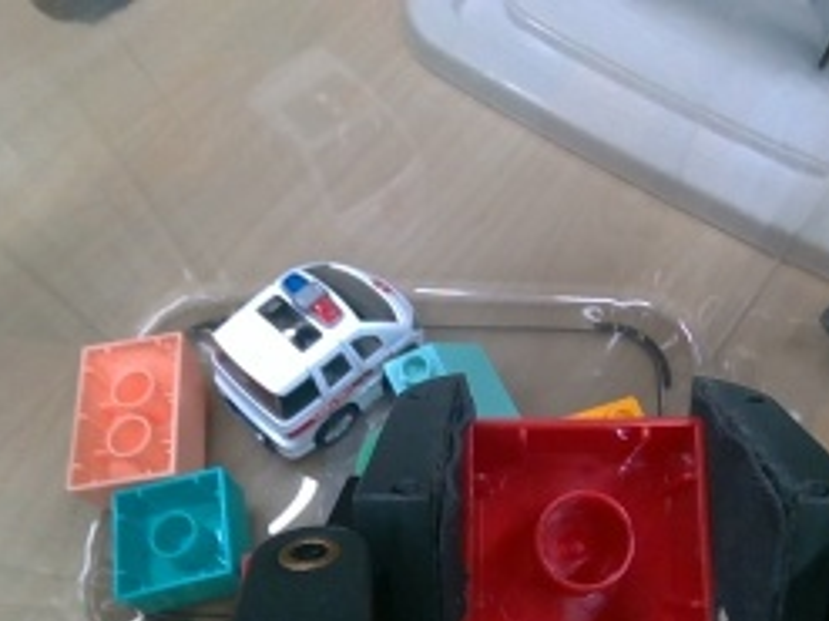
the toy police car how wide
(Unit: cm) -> Close to 6.0cm.
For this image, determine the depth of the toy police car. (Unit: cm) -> Roughly 20.7cm from the viewpoint.
